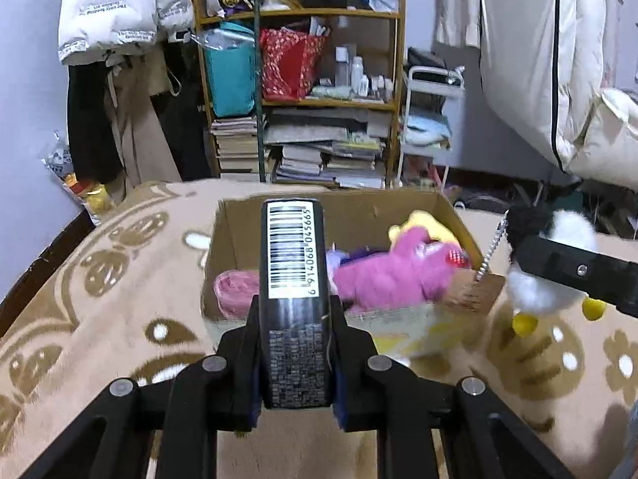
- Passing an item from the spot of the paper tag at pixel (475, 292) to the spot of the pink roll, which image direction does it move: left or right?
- Left.
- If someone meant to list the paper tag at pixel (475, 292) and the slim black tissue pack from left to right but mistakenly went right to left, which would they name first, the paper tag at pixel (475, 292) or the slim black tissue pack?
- The paper tag.
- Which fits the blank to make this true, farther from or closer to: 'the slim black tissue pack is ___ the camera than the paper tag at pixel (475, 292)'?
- Closer to.
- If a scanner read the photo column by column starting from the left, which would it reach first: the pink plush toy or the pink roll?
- The pink roll.
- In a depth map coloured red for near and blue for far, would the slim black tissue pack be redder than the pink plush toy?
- Yes.
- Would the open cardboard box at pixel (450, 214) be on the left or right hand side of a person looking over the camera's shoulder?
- Right.
